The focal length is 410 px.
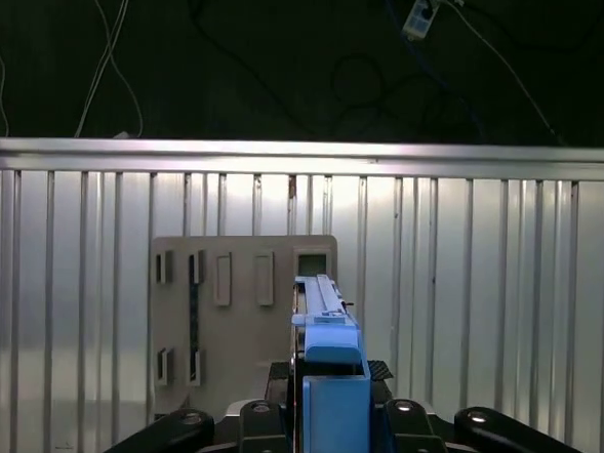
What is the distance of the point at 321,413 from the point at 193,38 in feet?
4.561

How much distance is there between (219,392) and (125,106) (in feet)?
3.692

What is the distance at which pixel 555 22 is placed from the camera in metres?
1.274

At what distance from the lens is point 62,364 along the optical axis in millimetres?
466

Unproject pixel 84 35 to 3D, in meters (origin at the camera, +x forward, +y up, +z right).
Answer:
(1.298, 0.621, -0.706)

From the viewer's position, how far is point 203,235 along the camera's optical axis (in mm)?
464

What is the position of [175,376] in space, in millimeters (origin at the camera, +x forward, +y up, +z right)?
(456, -169, -142)

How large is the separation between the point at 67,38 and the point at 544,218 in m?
1.465

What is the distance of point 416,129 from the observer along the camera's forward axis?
50.46 inches

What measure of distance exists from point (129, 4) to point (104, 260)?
1.171 meters

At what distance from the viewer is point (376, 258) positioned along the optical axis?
0.462 metres

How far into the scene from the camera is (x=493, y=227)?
0.459 m

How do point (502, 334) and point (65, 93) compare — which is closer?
point (502, 334)

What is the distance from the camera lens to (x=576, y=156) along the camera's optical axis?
45.5 centimetres

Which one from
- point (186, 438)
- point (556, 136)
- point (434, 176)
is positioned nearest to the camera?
point (186, 438)

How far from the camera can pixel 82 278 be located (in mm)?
469

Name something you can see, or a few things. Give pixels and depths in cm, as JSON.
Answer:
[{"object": "ribbed aluminium table", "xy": [485, 312], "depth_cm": 45.9}, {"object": "disk", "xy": [327, 368], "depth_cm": 12.7}, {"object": "tray", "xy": [234, 327], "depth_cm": 45.5}]

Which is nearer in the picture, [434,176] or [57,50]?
[434,176]
